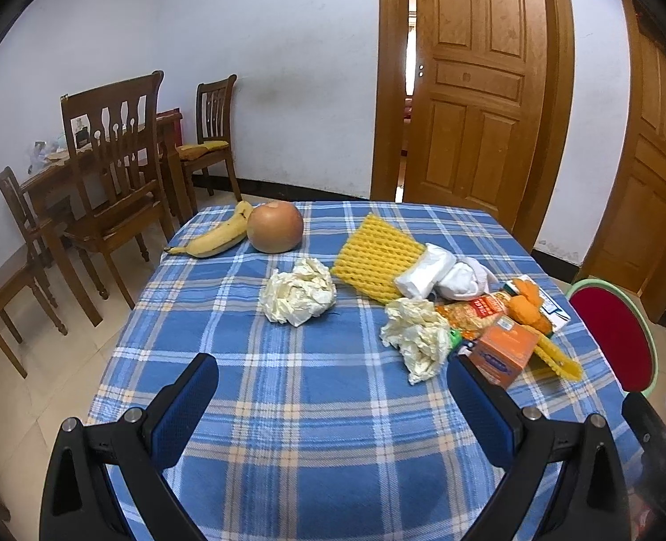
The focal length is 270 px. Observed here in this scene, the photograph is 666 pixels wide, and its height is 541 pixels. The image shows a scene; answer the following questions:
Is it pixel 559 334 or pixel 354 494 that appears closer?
pixel 354 494

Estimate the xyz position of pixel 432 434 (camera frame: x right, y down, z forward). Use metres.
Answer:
(0.074, 0.121, 0.166)

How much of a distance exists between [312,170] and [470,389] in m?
1.676

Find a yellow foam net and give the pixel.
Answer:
(376, 262)

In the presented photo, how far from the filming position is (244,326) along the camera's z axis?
0.811 feet

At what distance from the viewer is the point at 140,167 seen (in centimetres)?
85.0

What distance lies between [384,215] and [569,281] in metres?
1.477

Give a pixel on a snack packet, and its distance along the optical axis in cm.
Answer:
(470, 312), 24.1 cm

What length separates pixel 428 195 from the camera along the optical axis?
166.3 centimetres

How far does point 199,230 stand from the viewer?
1.308 feet

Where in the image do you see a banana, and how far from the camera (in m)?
(214,241), 0.328 m

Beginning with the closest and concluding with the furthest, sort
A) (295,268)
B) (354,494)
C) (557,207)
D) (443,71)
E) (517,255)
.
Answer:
(354,494) < (295,268) < (517,255) < (557,207) < (443,71)

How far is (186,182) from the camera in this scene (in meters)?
1.433

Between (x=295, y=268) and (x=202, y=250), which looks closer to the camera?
(x=295, y=268)

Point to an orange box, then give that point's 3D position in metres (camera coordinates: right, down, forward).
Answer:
[504, 349], at (0.128, 0.058, 0.168)

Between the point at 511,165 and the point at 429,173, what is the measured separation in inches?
21.46

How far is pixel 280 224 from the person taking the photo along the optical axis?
314 mm

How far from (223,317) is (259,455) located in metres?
0.143

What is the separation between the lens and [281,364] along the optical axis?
217 mm

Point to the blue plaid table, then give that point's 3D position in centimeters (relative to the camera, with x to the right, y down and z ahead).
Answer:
(319,427), at (-1.0, 11.3, 17.4)

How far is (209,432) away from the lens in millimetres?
162

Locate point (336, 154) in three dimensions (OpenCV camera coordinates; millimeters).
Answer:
(22, -673, 1482)

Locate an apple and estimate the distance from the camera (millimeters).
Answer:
[275, 227], 312 millimeters
